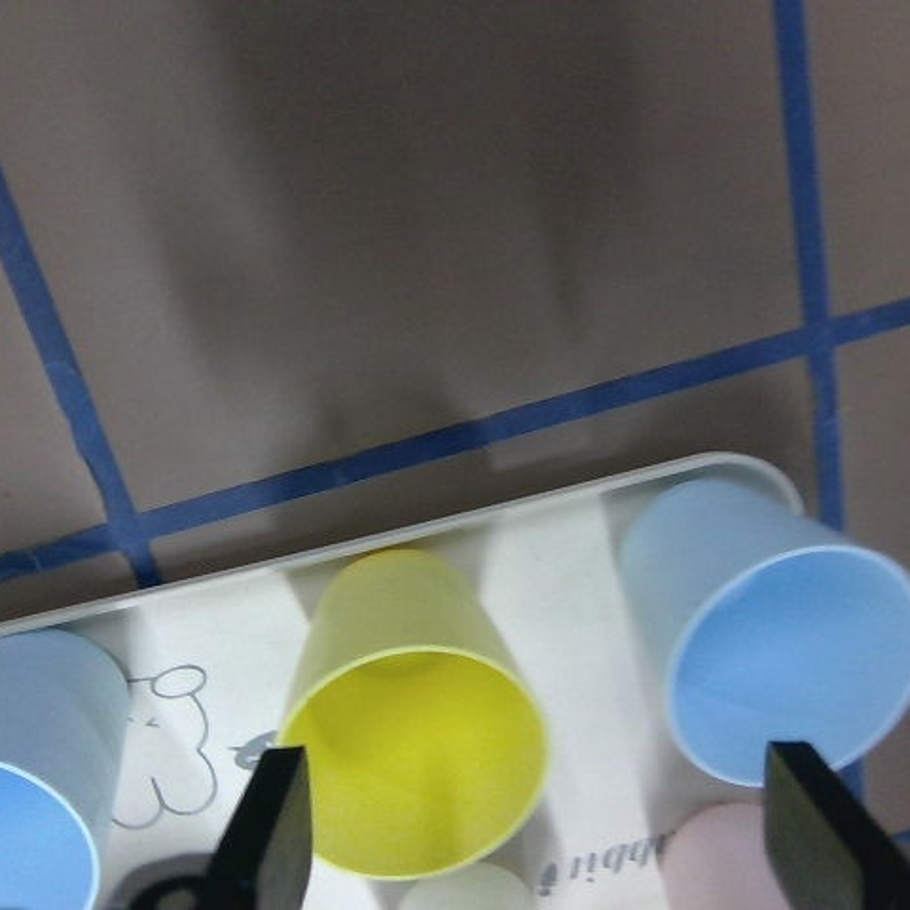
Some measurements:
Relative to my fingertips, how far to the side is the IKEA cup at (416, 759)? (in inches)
1.1 inches left or so.
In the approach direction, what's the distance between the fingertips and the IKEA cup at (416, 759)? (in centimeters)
About 11.1 centimeters along the axis.
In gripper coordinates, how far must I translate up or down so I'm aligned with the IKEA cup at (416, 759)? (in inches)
The gripper should go 2.0 inches down.
